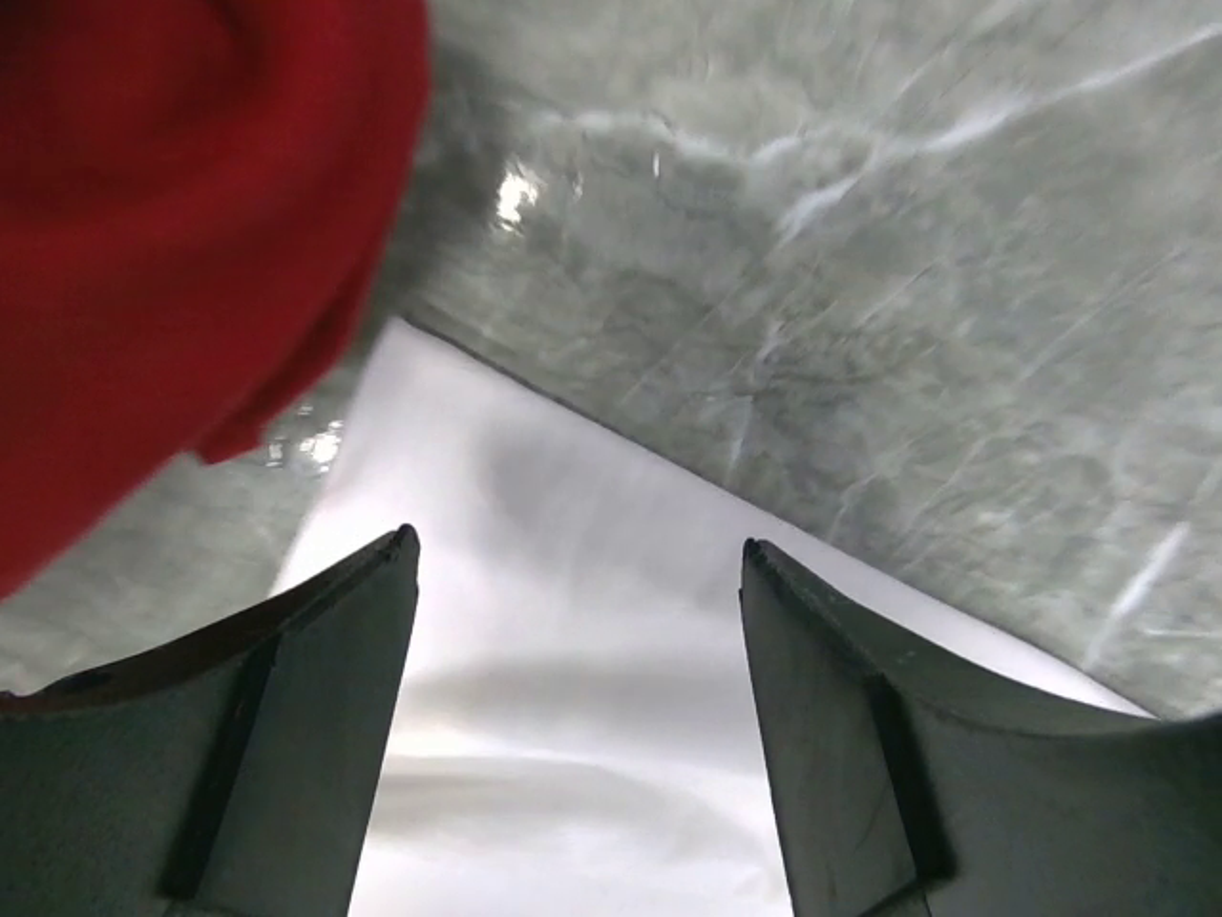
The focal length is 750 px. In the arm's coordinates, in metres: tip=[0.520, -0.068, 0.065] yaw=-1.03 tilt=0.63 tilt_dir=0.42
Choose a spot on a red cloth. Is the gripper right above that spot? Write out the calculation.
Red cloth: pixel (205, 153)
Spot straight below the gripper: (571, 484)
Gap right in the image: about -0.043 m
Gap up in the image: about 0.067 m
Image right, in the arm's axes = (cos(yaw), sin(yaw)) = (cos(-1.03), sin(-1.03)) = (0.515, -0.857)
Image up, in the arm's axes = (-sin(yaw), cos(yaw)) = (0.857, 0.515)
Move = gap right * image right + gap up * image up = -0.043 * (0.515, -0.857) + 0.067 * (0.857, 0.515) = (0.035, 0.071) m
Target = tip + move = (0.520, -0.068) + (0.035, 0.071) = (0.555, 0.003) m
Distance to move = sqrt(0.035^2 + 0.071^2) = 0.079 m
Lined up (within 0.02 m)? 0.079 >= 0.02, so no
